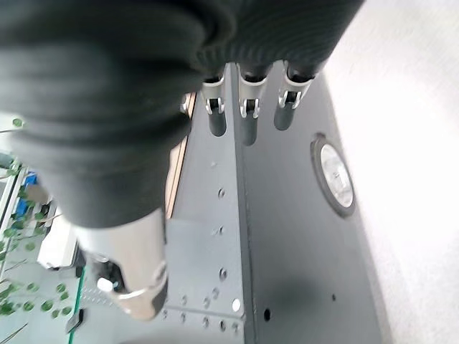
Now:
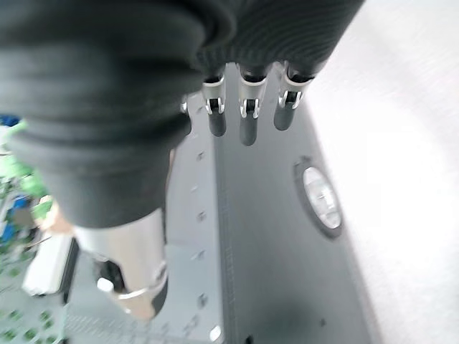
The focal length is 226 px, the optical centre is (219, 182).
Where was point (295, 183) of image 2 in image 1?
[312, 161]
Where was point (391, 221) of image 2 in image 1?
[406, 201]
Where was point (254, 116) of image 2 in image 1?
on the gripper
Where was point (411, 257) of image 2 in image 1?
[423, 237]
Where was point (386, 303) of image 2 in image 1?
[394, 280]
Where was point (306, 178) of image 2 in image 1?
[323, 156]
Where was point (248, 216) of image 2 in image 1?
[266, 194]
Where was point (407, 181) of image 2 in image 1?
[427, 161]
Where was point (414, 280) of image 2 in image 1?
[424, 260]
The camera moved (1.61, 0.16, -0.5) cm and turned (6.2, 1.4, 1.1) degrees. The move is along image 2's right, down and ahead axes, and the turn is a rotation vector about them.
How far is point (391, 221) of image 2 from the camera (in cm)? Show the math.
Match in image 1: (406, 201)
Lens distortion: small
With the camera's turn undone = (406, 201) rotated by (-6.2, -1.4, -1.1) degrees = (400, 222)
Shift in x = 400 - 391 = 9 px, too small to triangulate
Estimated depth ~ 53.0 cm
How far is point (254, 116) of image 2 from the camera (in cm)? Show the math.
Match in image 1: it moves with the camera, so can't triangulate
Estimated depth ~ 17.1 cm
